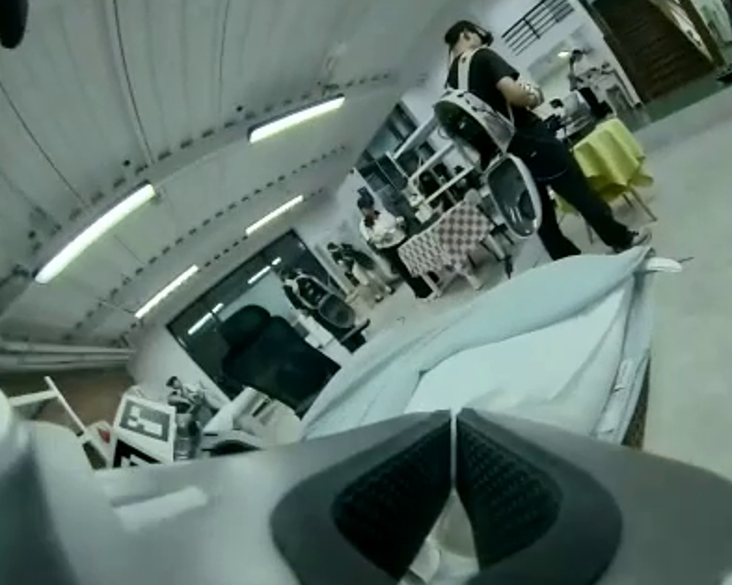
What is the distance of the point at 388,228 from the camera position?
10.736ft

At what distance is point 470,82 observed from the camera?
111.9cm

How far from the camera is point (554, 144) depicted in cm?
109.9

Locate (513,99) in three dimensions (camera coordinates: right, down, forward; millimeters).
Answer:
(661, -956, 1060)

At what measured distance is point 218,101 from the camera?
7.518 feet

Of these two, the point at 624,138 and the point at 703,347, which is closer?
the point at 703,347

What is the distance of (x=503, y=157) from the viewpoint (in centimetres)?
118.9

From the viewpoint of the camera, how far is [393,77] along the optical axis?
3.652 metres

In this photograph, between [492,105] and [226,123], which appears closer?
[492,105]

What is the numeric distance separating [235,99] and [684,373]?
145.49 inches

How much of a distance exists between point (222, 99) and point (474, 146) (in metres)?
2.387

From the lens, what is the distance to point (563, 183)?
3.841 feet

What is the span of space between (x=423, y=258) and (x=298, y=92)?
239.9cm

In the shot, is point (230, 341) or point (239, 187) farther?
point (239, 187)

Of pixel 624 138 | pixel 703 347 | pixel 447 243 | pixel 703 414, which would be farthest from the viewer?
pixel 447 243

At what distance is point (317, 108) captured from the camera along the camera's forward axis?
279.2 cm

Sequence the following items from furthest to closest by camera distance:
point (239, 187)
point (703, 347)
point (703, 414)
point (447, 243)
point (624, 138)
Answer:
point (239, 187)
point (447, 243)
point (624, 138)
point (703, 347)
point (703, 414)

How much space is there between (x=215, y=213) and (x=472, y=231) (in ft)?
12.533

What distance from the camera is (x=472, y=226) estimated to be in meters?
2.583

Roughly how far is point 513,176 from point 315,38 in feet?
7.981

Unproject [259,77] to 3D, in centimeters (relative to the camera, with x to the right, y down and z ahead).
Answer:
(-112.9, -196.8, 231.7)

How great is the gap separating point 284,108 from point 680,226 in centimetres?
390.7

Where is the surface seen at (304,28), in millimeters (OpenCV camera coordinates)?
(-714, -2276, 1995)
